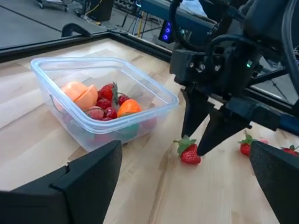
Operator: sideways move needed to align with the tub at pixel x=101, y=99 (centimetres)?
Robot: left by 12.5
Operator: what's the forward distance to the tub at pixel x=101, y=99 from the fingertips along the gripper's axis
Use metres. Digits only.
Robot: 0.234
